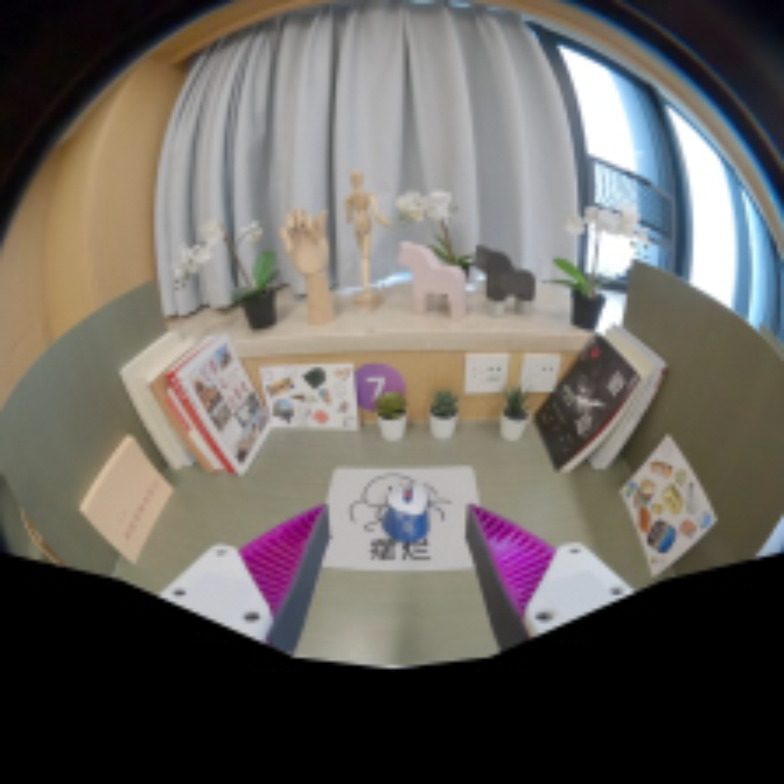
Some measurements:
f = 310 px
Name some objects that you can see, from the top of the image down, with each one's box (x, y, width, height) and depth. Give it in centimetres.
wooden mannequin: [346, 172, 46, 132]; 59.4 cm
potted white orchid: [396, 192, 76, 88]; 57.3 cm
potted white orchid: [546, 203, 102, 126]; 53.2 cm
wooden hand model: [280, 210, 56, 116]; 53.6 cm
potted white orchid: [175, 220, 109, 109]; 60.7 cm
pink horse figurine: [399, 242, 67, 76]; 58.7 cm
black horse figurine: [472, 245, 64, 70]; 58.0 cm
book: [588, 326, 80, 143]; 38.0 cm
book: [119, 332, 73, 137]; 44.5 cm
book: [536, 336, 104, 136]; 51.8 cm
book: [168, 336, 102, 140]; 52.3 cm
purple round sign: [354, 364, 52, 49]; 63.0 cm
illustrated white card: [259, 364, 101, 66]; 64.7 cm
small potted succulent: [500, 385, 28, 56]; 57.8 cm
small potted succulent: [430, 392, 28, 49]; 59.6 cm
small potted succulent: [374, 392, 32, 49]; 60.5 cm
illustrated white card: [322, 466, 158, 104]; 50.9 cm

